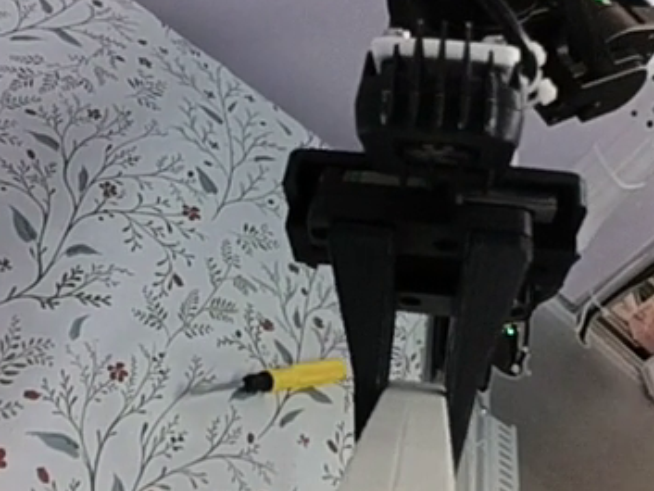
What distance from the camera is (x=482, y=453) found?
548mm

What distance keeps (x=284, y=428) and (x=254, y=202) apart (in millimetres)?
232

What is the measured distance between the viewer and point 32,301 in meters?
0.37

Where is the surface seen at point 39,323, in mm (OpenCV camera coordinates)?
(-180, 49, 367)

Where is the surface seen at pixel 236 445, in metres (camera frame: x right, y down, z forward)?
(-0.061, 0.132, 0.402)

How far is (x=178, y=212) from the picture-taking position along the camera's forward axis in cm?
51.6

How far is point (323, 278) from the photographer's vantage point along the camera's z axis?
58.0 centimetres

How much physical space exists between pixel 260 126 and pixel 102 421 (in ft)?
1.35

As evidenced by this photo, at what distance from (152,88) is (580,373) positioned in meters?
0.63

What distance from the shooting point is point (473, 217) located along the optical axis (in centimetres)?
19.0

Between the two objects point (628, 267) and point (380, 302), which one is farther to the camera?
point (628, 267)

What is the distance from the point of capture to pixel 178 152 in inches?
22.19

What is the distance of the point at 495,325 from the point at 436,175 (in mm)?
49

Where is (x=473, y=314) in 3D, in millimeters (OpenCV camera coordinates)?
(43, 20, 182)

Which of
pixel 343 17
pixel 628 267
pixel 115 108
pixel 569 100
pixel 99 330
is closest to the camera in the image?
pixel 569 100

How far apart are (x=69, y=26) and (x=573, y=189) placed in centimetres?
55.6

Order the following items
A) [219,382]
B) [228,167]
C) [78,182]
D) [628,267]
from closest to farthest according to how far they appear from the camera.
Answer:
1. [219,382]
2. [78,182]
3. [228,167]
4. [628,267]

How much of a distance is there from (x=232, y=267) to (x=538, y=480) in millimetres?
363

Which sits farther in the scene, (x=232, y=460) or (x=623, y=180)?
(x=623, y=180)

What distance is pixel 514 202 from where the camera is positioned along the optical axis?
7.75 inches

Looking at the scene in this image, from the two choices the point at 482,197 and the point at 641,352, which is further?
the point at 641,352

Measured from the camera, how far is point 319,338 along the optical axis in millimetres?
524

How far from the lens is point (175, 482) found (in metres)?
0.36
